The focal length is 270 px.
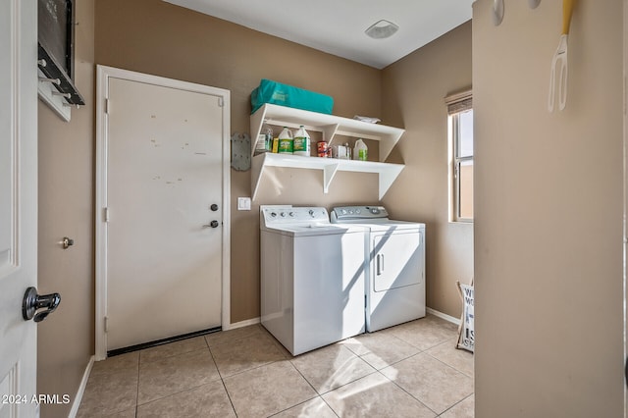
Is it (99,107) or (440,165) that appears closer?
(99,107)

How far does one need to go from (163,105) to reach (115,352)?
190 centimetres

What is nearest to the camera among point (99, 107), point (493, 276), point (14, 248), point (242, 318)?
point (14, 248)

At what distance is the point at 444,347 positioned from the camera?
2123 mm

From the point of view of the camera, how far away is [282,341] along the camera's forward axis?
215 centimetres

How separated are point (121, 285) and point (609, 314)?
256cm

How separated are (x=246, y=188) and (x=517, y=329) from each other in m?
2.15

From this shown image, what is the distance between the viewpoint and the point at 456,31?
2490mm

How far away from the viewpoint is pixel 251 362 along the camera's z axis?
1930 millimetres

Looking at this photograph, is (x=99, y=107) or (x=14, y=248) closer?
(x=14, y=248)

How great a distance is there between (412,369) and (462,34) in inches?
110

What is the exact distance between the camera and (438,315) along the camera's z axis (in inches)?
106

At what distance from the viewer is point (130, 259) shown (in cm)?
206

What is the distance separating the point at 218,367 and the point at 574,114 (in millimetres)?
2212

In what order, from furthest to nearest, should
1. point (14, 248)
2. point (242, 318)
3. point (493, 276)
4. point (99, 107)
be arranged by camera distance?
point (242, 318) → point (99, 107) → point (493, 276) → point (14, 248)

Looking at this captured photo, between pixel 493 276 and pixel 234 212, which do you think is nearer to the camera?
pixel 493 276

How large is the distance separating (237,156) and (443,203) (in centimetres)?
198

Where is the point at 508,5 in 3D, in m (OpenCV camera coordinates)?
(0.60, -0.63, 0.84)

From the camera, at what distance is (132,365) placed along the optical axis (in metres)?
1.89

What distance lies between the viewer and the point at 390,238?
96.2 inches

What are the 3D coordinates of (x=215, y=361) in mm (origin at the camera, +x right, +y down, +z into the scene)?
(-702, 1086, 1943)

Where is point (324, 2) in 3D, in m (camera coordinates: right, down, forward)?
(0.08, -1.66, 2.19)

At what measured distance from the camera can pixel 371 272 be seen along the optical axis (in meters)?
2.35
